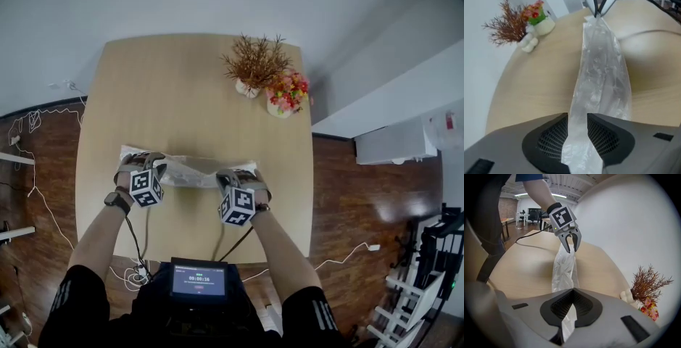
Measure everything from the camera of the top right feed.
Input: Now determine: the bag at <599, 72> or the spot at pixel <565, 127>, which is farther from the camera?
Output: It would be the bag at <599, 72>.
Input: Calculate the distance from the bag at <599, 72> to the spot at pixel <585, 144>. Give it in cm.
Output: That's roughly 14.4cm.
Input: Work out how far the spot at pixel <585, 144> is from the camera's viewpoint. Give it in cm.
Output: 13.7cm.
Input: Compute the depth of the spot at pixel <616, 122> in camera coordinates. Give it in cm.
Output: Looks like 7.4cm.
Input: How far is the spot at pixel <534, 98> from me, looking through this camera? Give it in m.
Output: It's about 0.236m away.
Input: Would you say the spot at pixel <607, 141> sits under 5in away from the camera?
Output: yes
